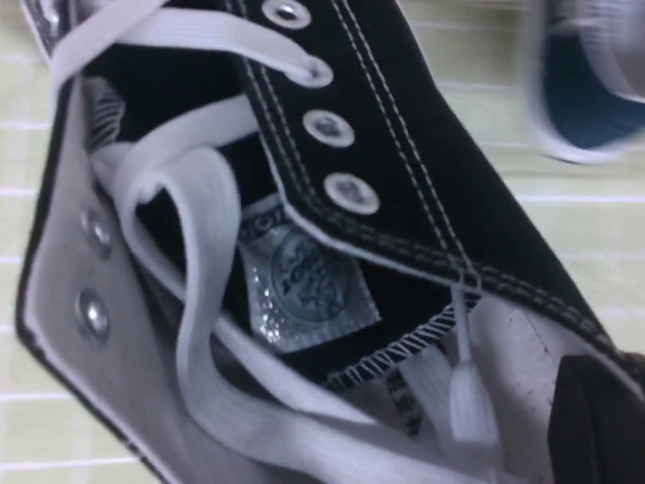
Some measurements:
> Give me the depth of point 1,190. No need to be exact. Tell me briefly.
15 in or so.
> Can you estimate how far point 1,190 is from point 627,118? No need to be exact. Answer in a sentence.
I'd say 14 in.
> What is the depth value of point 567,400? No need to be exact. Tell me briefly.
Approximately 4 in.
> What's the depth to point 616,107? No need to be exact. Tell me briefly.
Depth: 11 in.
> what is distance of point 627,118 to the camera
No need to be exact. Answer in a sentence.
It's 11 in away.
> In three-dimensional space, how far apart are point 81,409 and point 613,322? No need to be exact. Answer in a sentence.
I'd say 14 in.
